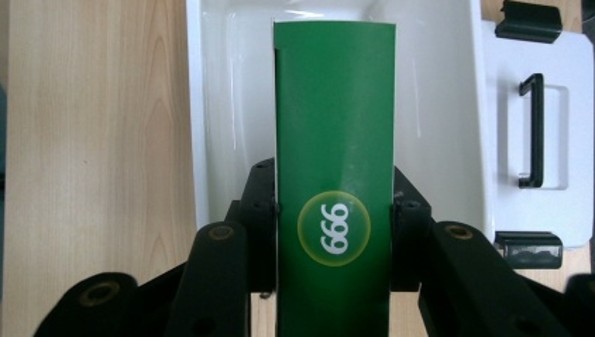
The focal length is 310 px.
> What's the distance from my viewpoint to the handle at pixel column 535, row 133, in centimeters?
27.6 centimeters or so.
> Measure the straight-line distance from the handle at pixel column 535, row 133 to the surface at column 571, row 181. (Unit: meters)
Approximately 0.091 meters.
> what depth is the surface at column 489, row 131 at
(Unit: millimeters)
Maybe 302 millimeters.
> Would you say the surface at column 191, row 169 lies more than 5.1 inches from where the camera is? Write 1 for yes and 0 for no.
1
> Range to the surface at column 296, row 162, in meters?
Looks like 0.075 meters.
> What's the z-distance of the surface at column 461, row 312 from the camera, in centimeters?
That's 5.5 centimeters.
